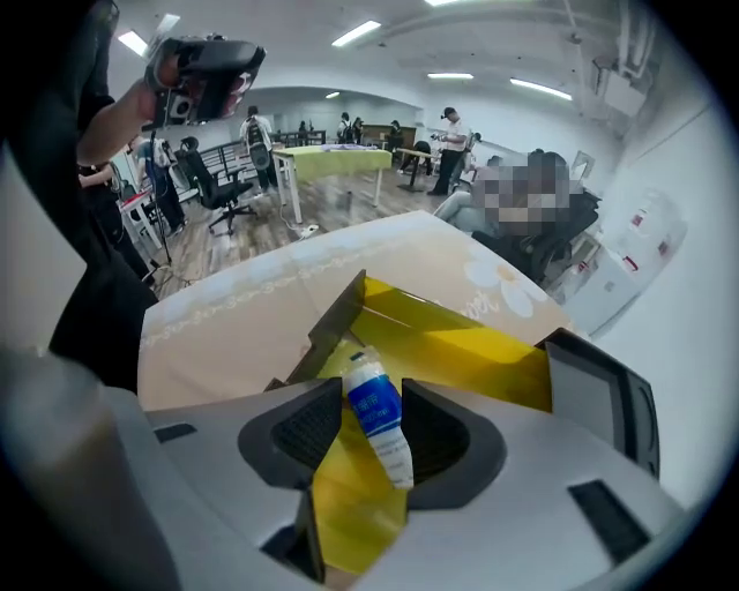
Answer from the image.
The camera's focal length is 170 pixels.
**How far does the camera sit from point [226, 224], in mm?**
It's about 1679 millimeters away.

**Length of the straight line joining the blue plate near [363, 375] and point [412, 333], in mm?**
No blue plate in view, so I can't say.

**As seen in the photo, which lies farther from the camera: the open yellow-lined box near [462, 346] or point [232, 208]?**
It would be point [232, 208].

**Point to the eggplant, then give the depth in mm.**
There isn't an eggplant in this view.

